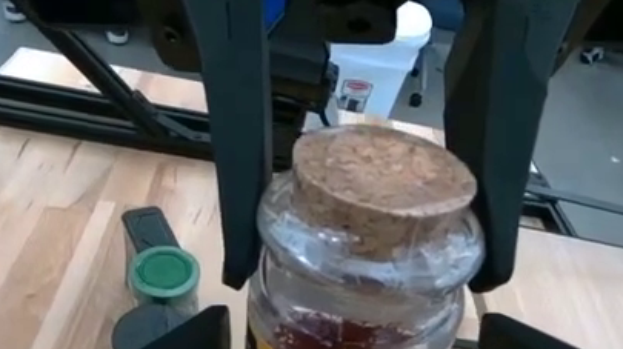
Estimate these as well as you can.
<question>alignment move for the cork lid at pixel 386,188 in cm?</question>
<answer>Shift it 0.1 centimetres right and 3.7 centimetres up.</answer>
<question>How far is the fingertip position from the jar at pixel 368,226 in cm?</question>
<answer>Something like 4.2 centimetres.</answer>
